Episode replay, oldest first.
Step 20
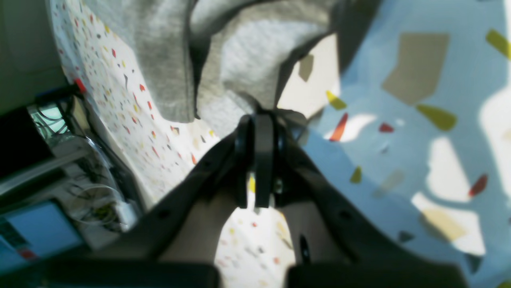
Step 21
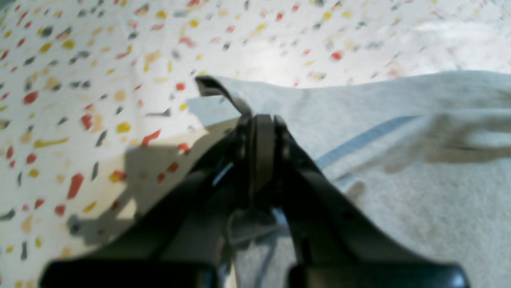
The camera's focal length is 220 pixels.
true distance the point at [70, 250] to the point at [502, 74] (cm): 43.4
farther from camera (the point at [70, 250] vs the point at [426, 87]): point at [426, 87]
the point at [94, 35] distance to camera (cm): 22.2
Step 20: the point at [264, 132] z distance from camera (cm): 9.5
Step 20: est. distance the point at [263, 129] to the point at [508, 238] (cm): 8.6
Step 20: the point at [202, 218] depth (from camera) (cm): 7.4
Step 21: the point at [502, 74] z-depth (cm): 22.3
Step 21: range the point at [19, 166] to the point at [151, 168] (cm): 10.8
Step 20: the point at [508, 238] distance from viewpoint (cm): 6.2
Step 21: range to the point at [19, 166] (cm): 17.7
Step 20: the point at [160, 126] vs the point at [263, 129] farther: point at [160, 126]
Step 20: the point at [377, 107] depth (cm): 7.3
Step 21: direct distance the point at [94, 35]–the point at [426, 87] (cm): 34.2
